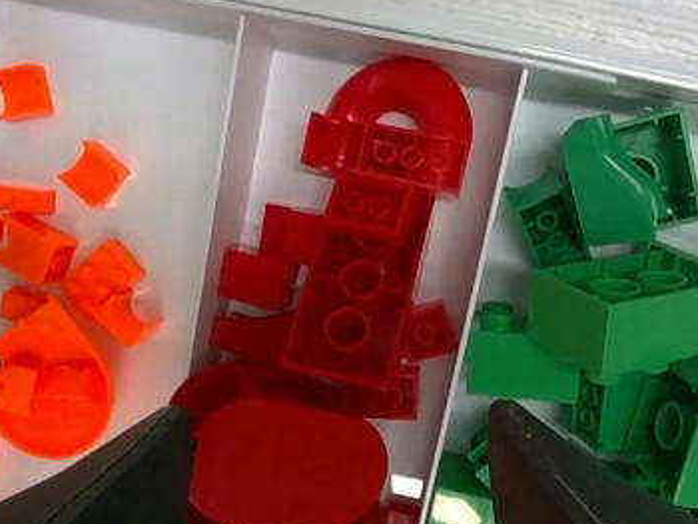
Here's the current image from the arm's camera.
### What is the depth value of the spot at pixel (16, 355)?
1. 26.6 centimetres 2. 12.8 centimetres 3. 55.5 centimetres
1. 26.6 centimetres

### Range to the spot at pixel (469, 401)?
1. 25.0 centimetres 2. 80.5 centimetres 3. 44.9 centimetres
1. 25.0 centimetres

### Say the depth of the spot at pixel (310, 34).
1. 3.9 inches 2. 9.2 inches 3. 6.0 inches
2. 9.2 inches

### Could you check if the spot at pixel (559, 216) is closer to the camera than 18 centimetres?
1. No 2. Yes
1. No

